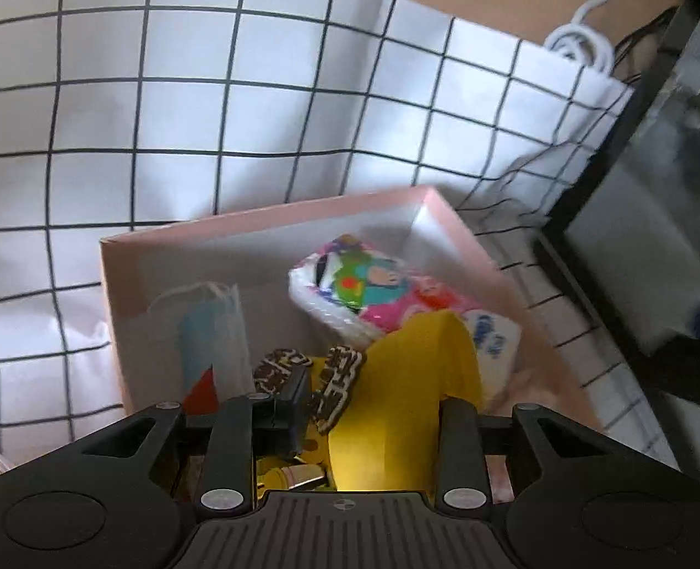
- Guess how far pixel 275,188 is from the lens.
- approximately 22.8 centimeters
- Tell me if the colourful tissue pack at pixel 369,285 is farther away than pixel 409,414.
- yes
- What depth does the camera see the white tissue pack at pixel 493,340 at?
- approximately 18.6 centimeters
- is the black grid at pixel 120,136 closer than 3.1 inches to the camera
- no
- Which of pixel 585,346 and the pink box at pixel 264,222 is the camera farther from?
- pixel 585,346
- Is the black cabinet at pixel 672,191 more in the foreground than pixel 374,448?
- no
